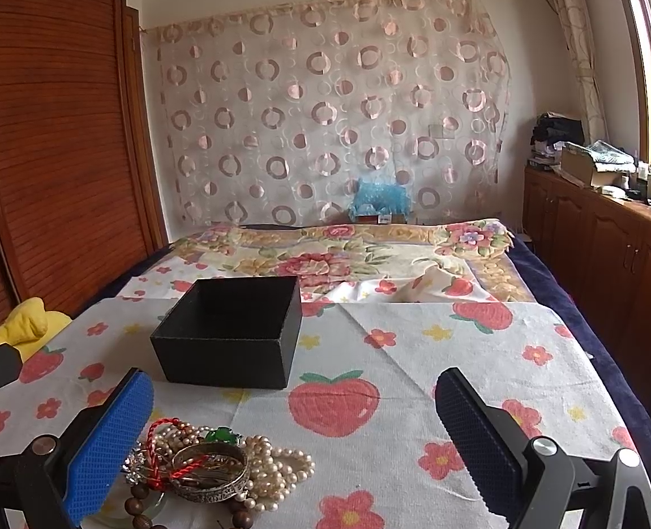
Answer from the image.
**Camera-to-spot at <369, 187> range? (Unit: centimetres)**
214.4 centimeters.

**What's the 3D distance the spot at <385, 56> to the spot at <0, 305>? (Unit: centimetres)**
218.6 centimeters.

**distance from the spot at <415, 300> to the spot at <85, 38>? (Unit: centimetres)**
143.0 centimeters.

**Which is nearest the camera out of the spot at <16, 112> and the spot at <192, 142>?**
The spot at <16, 112>.

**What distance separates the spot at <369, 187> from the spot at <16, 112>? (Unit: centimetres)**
190.1 centimeters.

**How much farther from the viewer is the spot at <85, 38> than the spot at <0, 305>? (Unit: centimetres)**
20.4 centimeters.

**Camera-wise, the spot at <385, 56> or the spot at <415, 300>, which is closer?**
The spot at <415, 300>.

